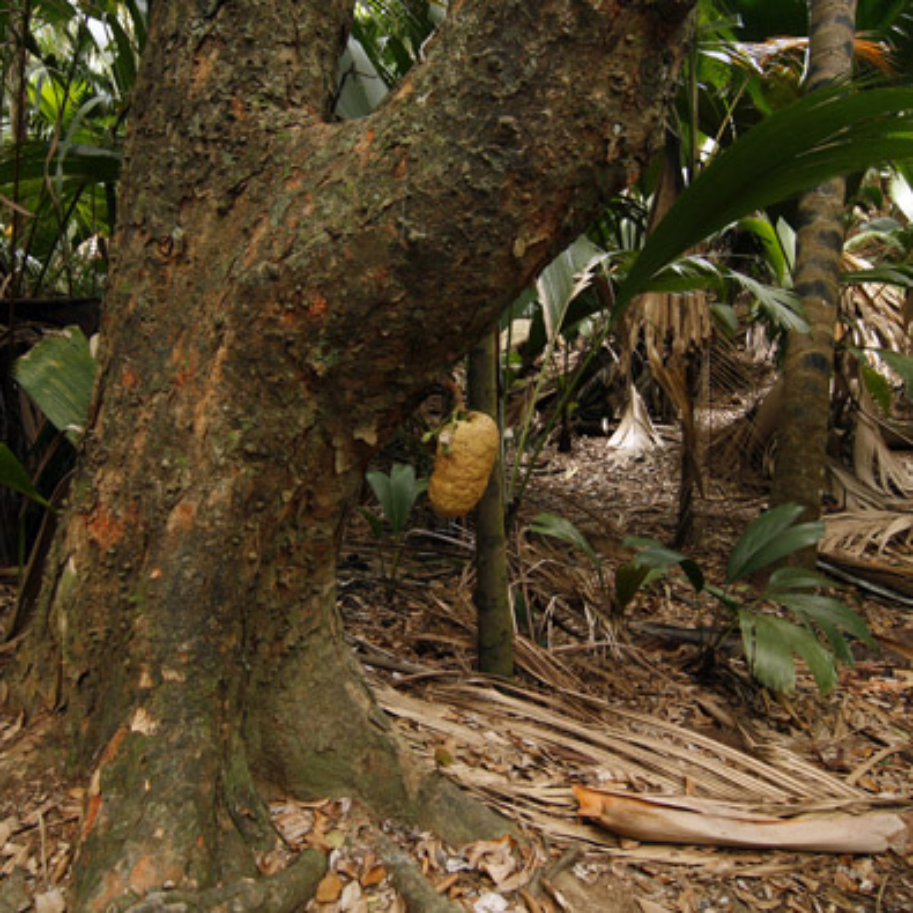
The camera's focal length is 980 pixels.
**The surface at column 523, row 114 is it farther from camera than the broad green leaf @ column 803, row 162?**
No

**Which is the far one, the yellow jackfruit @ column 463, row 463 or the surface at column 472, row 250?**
The yellow jackfruit @ column 463, row 463

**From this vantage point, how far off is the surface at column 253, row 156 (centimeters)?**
Around 221.4 cm

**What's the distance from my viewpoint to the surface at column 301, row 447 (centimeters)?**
Around 222.3 cm

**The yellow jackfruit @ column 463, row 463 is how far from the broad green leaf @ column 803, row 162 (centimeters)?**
Around 149.2 cm

